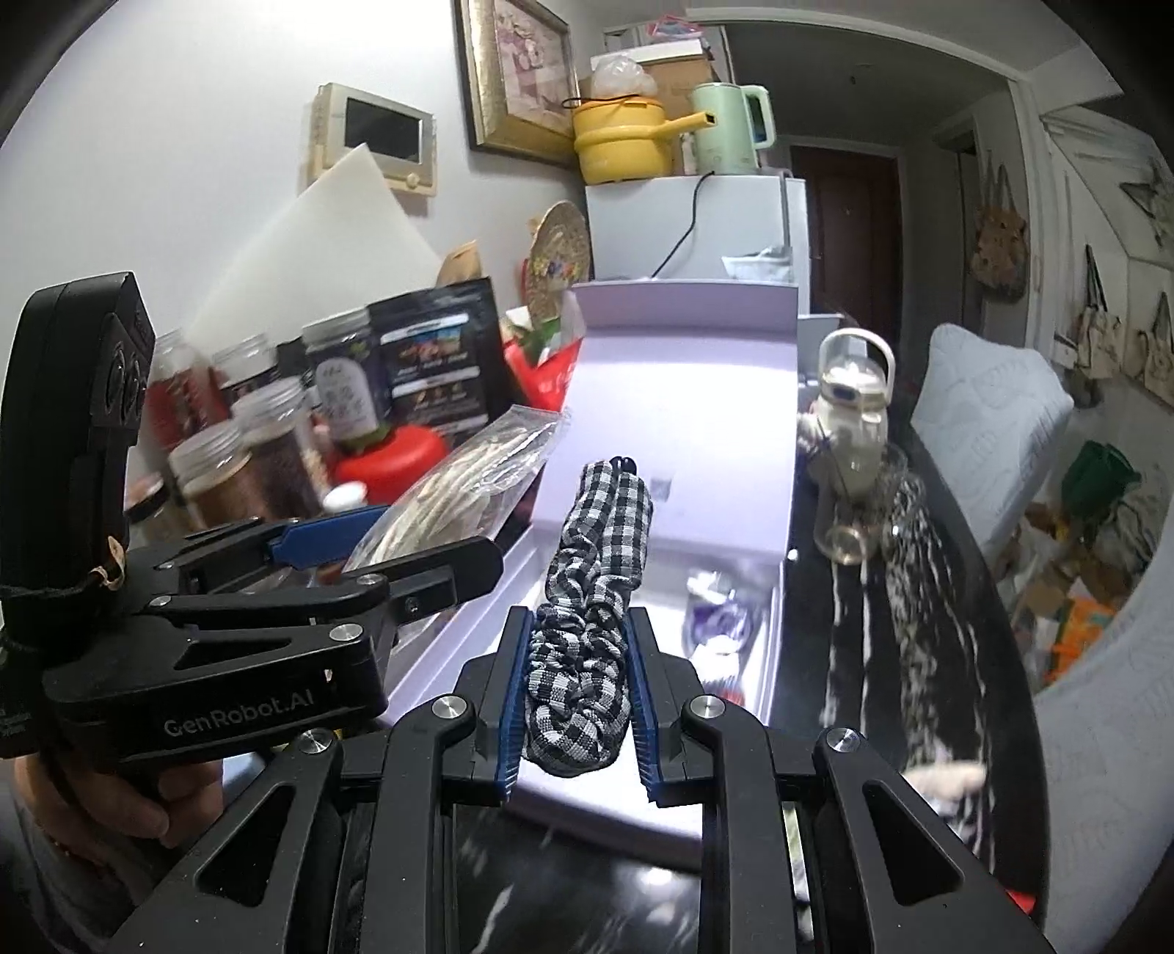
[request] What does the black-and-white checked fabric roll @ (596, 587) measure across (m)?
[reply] About 0.024 m across.
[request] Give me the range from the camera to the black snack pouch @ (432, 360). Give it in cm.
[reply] Approximately 40.6 cm.
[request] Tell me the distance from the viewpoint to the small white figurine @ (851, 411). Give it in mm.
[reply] Estimated at 424 mm.
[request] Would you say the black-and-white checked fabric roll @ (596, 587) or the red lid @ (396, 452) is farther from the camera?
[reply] Farther: the red lid
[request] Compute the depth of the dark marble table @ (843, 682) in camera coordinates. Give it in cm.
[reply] 28.0 cm.
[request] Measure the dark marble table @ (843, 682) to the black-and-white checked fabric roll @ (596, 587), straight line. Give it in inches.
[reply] It's about 11.0 in.
